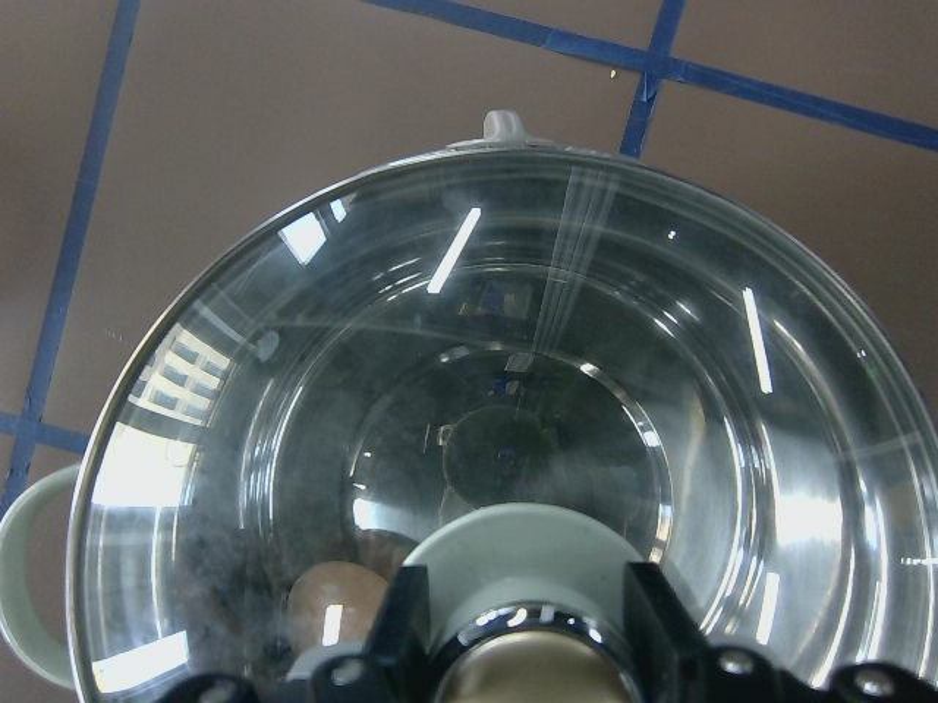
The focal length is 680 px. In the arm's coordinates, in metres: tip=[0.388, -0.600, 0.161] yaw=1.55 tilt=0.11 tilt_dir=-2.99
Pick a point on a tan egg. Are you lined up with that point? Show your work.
Tan egg: at (337, 596)
Where the gripper would land: (523, 601)
Error right in the picture ≈ -0.064 m
Error up in the picture ≈ -0.029 m
Picture right, in the arm's axes = (cos(yaw), sin(yaw)) = (cos(1.55), sin(1.55)) = (0.021, 1.000)
Picture up, in the arm's axes = (-sin(yaw), cos(yaw)) = (-1.000, 0.021)
Move = error right * picture right + error up * picture up = -0.064 * (0.021, 1.000) + (-0.029) * (-1.000, 0.021) = (0.028, -0.065) m
Goal = tip + move = (0.388, -0.600) + (0.028, -0.065) = (0.416, -0.665) m
Length of the move = sqrt(0.028^2 + (-0.065)^2) = 0.071 m
Lined up (within 0.02 m)? 0.071 >= 0.02, so no
